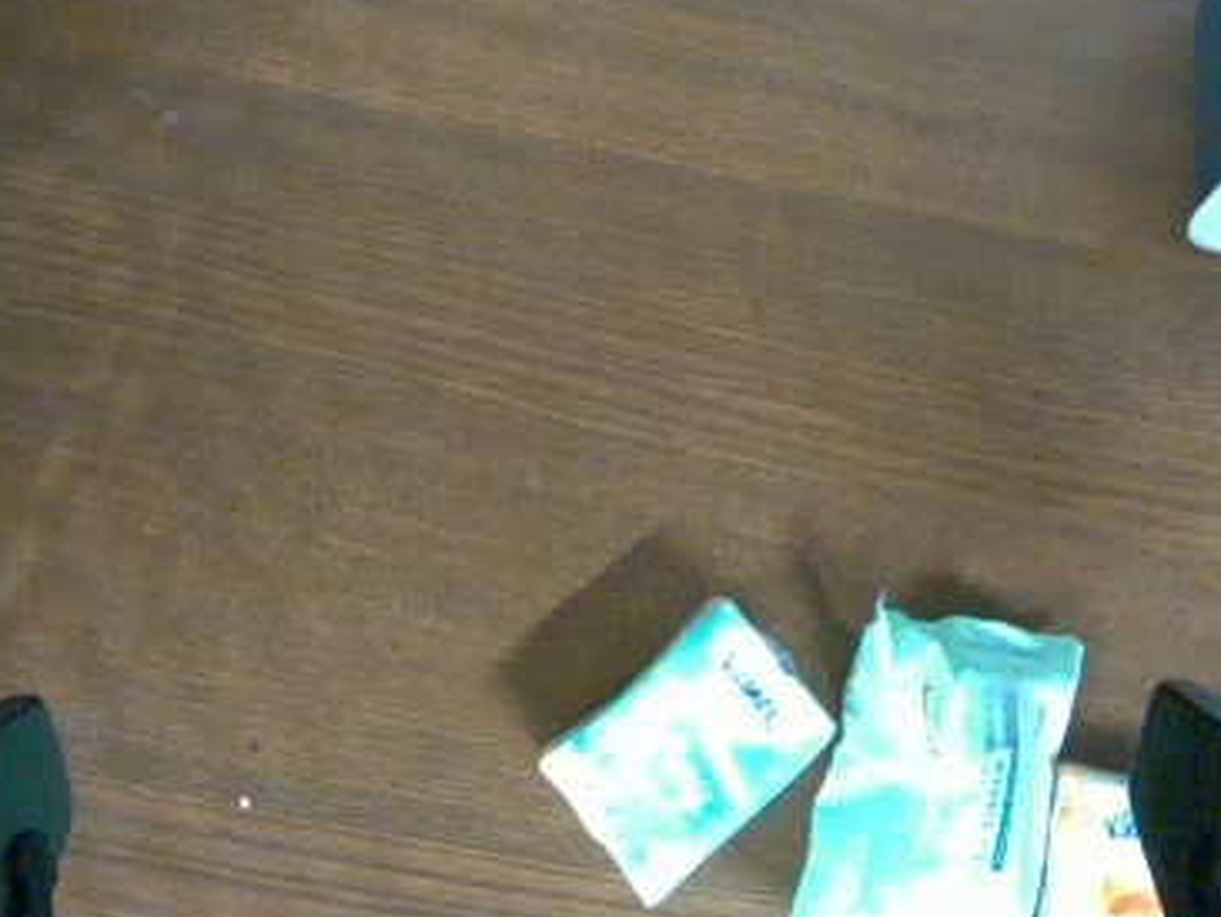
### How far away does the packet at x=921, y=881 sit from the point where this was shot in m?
0.301

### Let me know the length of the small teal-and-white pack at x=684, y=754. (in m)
0.077

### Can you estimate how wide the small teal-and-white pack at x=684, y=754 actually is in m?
0.050

